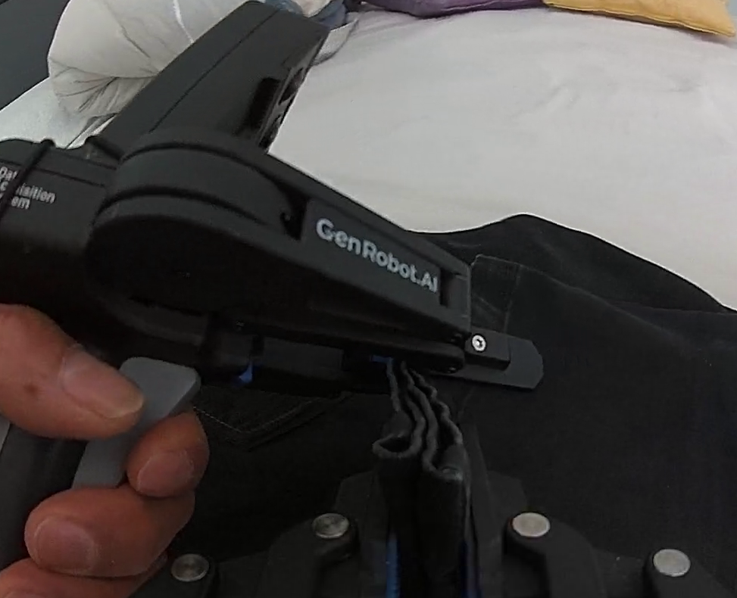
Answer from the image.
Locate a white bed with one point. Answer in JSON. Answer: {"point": [576, 140]}
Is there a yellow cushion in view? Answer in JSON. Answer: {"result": true}
